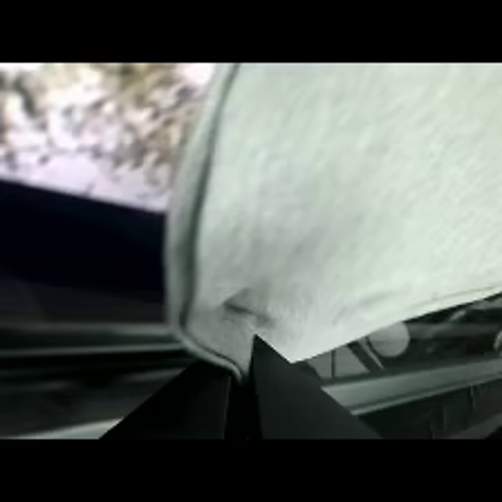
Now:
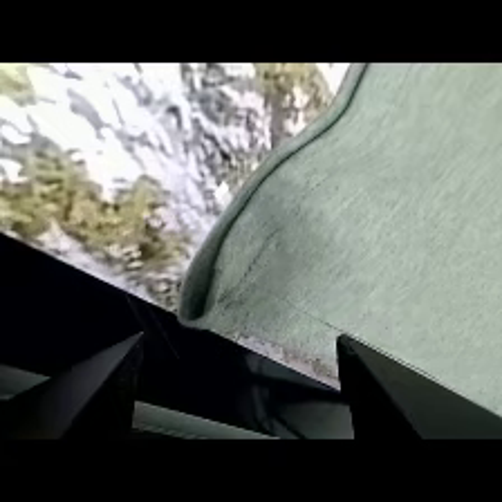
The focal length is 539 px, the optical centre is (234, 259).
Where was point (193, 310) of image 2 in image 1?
moved
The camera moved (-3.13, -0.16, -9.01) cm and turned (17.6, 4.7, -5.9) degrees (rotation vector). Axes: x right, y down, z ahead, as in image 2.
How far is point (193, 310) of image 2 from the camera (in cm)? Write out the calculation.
Match in image 1: it moved, so can't triangulate
Depth ≈ 20.0 cm
